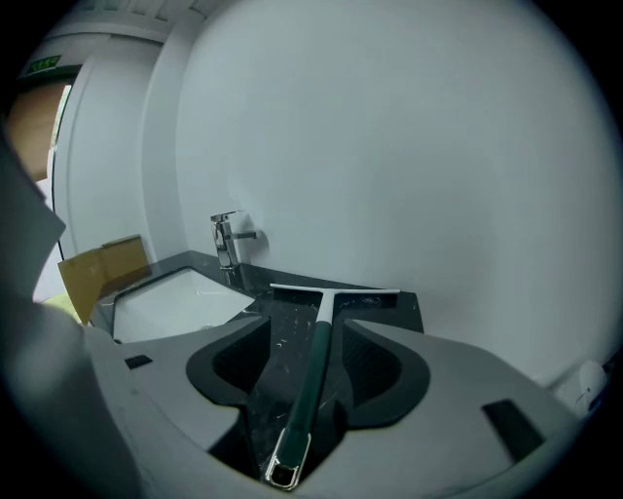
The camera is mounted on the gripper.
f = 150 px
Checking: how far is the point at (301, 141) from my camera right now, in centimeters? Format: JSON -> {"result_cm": 26.7}
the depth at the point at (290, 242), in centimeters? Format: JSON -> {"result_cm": 35.8}
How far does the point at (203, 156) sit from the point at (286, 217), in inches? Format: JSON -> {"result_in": 17.5}
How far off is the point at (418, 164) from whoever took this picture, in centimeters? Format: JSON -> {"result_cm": 18.8}
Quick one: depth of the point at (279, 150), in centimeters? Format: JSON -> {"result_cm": 29.4}
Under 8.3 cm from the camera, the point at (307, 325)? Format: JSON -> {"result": false}
